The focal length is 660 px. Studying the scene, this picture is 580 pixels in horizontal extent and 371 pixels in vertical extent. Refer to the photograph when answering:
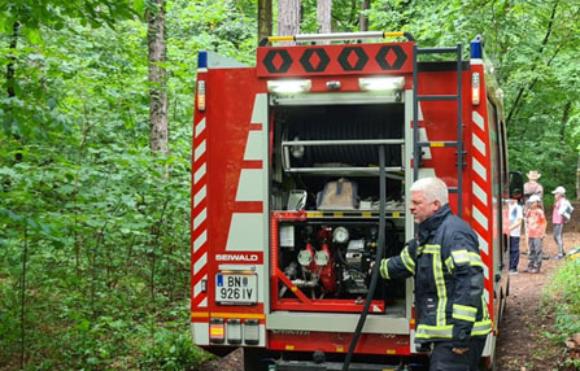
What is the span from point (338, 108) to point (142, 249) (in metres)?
4.52

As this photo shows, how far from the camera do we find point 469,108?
5.16m

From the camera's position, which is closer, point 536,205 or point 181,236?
point 181,236

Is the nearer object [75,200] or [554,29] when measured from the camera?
[75,200]

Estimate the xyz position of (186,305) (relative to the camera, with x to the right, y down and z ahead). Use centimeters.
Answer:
(-140, 162, 888)

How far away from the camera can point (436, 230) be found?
4.57 m

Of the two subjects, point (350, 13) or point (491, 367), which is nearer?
point (491, 367)

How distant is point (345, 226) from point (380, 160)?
0.70 meters

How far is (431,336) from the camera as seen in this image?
4.40m

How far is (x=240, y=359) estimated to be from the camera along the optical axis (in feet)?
25.6

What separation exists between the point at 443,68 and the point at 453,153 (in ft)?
2.17

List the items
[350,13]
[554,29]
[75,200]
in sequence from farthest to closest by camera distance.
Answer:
[350,13] > [554,29] > [75,200]

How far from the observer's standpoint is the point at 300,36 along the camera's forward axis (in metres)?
5.75

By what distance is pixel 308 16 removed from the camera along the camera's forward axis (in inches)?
973

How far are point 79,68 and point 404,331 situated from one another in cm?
573

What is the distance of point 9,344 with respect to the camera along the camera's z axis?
6.41 metres

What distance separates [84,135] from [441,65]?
413 centimetres

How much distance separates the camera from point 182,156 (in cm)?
1056

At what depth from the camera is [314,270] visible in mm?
5798

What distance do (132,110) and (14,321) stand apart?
178 inches

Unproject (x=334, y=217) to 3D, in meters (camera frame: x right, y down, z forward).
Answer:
(0.36, 0.26, 5.52)

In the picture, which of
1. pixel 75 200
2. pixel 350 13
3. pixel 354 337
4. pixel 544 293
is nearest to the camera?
pixel 354 337

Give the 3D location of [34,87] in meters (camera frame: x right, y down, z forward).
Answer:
(-1.93, -0.74, 4.99)
